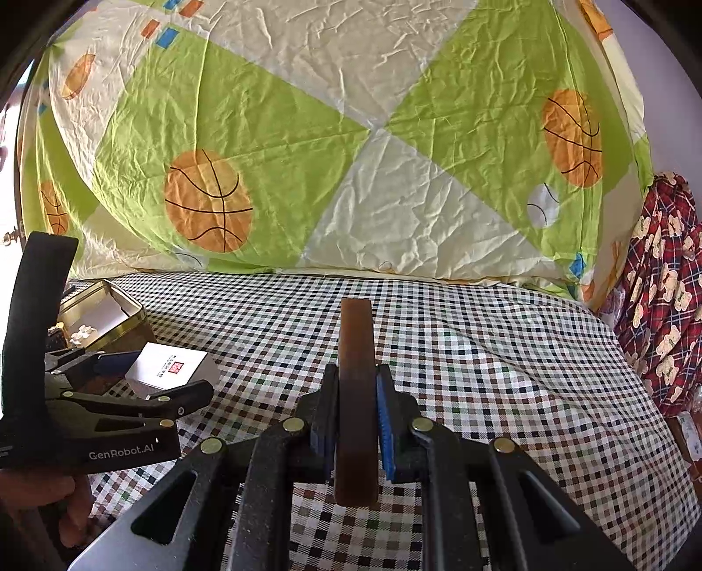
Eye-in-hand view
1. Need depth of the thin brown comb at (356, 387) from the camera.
Approx. 10.6 centimeters.
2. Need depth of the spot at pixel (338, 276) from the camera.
Approx. 39.3 centimeters.
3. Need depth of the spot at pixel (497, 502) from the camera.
Approx. 4.9 centimeters.
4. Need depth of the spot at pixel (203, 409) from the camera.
Approx. 18.4 centimeters.
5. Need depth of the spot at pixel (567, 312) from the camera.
Approx. 28.0 centimeters.
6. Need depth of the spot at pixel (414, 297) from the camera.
Approx. 34.0 centimeters.
